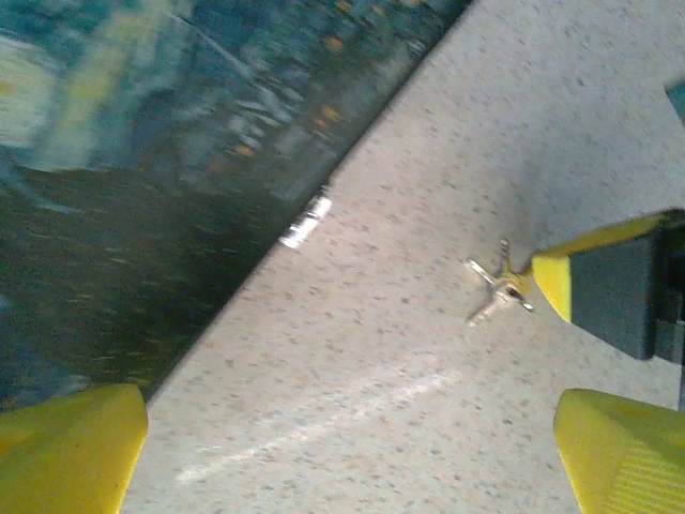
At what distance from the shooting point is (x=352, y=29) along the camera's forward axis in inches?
5.54

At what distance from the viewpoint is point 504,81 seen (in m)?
0.25

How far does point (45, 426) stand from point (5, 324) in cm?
7.0

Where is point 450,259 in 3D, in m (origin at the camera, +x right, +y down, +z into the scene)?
(0.065, 0.002, 0.251)

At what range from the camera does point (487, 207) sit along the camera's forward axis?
10.03 inches

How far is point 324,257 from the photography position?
231 mm

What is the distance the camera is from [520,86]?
25.5 centimetres

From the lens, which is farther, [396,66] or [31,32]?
[396,66]

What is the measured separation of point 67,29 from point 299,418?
20.1 cm

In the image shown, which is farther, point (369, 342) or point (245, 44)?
point (369, 342)

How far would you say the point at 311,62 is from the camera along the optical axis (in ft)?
0.45

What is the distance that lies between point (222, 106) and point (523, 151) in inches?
7.82

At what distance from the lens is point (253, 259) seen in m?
0.14

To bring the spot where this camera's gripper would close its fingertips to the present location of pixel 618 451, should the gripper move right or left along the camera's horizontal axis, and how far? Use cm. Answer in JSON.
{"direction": "right", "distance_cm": 4.8}

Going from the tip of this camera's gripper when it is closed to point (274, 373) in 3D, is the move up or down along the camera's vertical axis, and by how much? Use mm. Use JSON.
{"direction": "down", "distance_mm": 30}

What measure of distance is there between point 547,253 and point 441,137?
88 millimetres

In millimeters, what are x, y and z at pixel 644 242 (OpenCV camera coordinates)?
(125, -6, 170)

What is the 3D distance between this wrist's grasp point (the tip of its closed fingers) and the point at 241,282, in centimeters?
6.2

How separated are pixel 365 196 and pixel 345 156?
9.1cm

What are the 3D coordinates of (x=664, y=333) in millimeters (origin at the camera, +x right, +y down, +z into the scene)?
(141, 34, 180)

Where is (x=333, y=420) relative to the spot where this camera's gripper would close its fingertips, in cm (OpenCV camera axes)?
(-0.6, 6.0, 14.6)

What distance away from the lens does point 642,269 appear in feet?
0.57

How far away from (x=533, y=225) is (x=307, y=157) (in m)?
0.18

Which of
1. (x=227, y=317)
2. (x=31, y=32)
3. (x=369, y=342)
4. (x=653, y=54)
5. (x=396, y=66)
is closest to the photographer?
(x=31, y=32)

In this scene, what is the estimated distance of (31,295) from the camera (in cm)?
12.2

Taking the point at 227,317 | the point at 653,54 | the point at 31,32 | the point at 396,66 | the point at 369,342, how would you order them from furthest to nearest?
the point at 653,54
the point at 369,342
the point at 227,317
the point at 396,66
the point at 31,32

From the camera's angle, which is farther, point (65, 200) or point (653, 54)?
point (653, 54)
